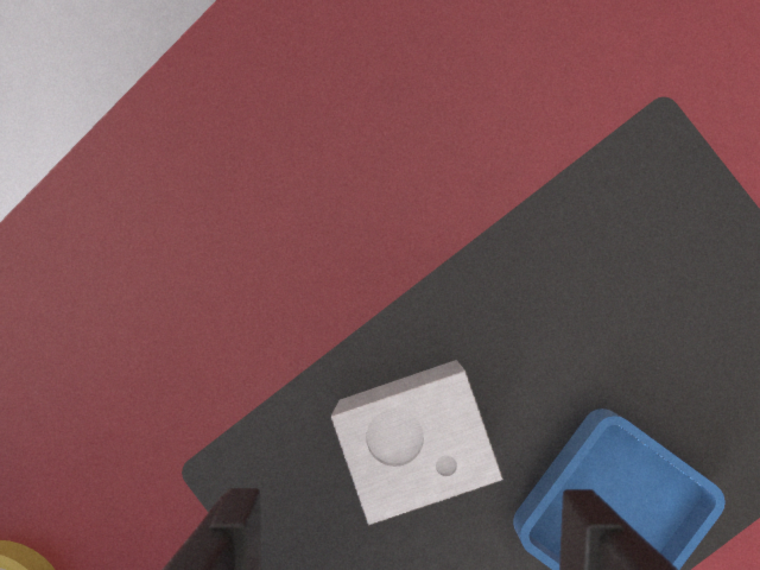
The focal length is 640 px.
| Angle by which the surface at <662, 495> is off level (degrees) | 0 |
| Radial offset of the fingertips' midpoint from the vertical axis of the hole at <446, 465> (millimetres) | 42 |
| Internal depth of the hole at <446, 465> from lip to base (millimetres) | 4 |
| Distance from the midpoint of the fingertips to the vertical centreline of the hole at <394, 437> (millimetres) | 21 |
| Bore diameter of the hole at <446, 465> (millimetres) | 11 |
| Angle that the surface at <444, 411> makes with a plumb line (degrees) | 90 |
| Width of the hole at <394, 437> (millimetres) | 31 |
